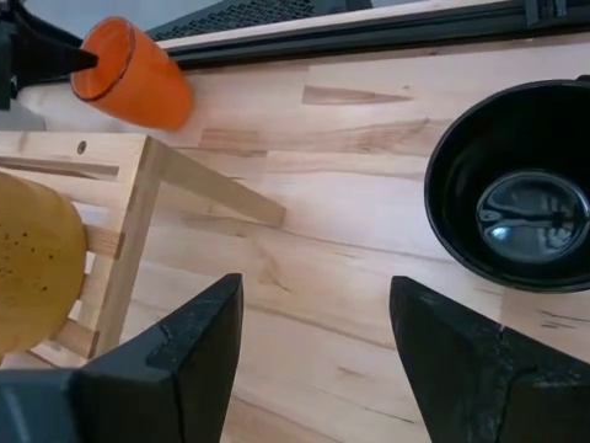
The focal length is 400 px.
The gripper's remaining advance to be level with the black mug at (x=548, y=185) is 166 millimeters.
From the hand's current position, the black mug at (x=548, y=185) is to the right.
